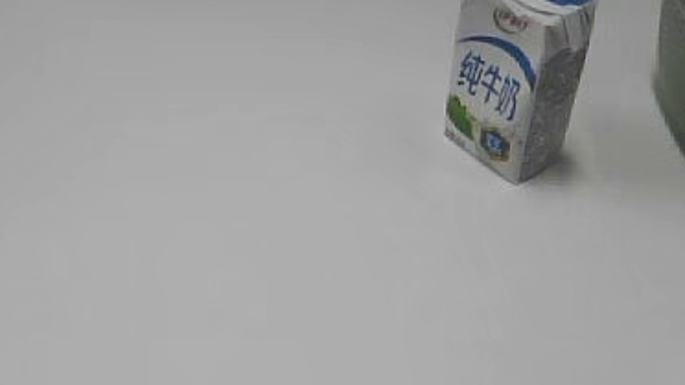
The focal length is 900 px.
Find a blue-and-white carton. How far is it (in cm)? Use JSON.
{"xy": [523, 24], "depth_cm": 46.2}
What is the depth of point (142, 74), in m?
0.60
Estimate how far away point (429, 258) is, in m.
0.48
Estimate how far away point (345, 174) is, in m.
0.53
